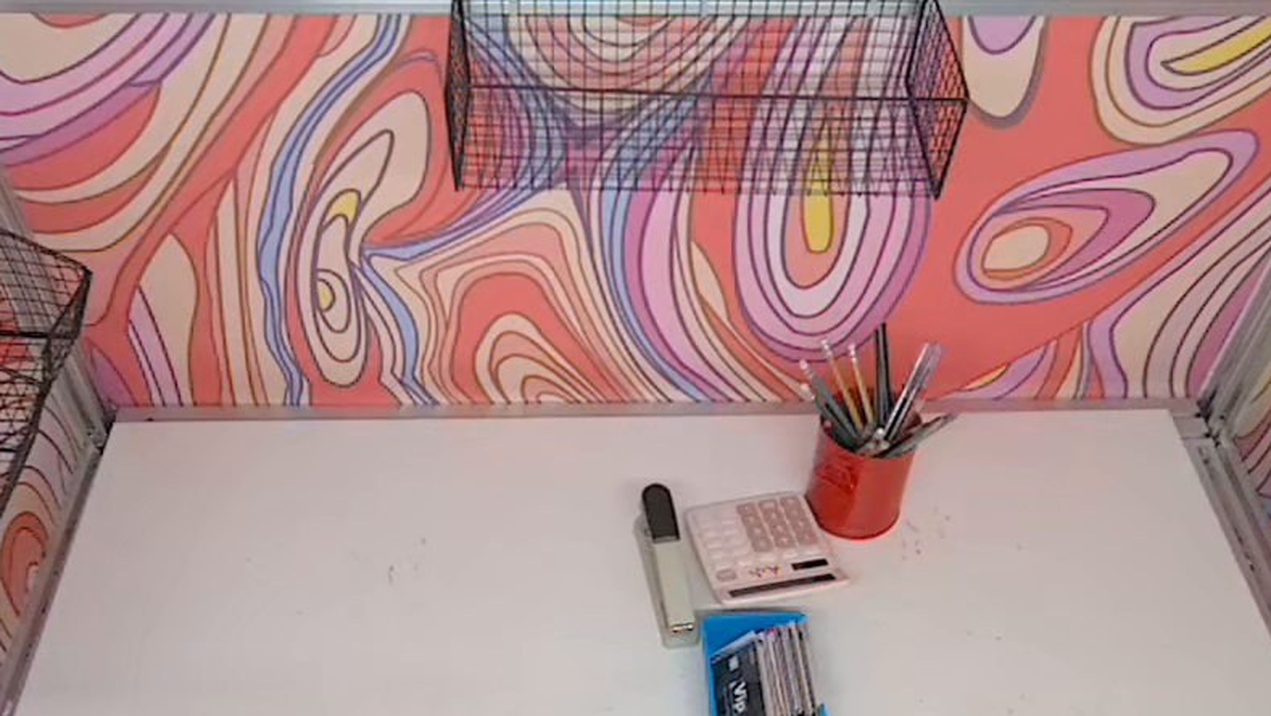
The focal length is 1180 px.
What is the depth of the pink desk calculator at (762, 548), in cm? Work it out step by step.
Endpoints: (699, 557), (825, 539)
True size ≈ 12.0 cm
Size in pixels = √((825 − 699)² + (557 − 539)²) = 127 px
Depth = focal length × true size / size in pixels = 1180 × 12.0 / 127 = 111.5 cm
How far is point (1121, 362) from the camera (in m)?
1.263
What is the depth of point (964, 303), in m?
1.195
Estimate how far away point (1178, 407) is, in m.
1.285
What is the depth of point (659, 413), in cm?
128.1
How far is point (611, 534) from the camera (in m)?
1.134
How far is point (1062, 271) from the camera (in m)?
1.171
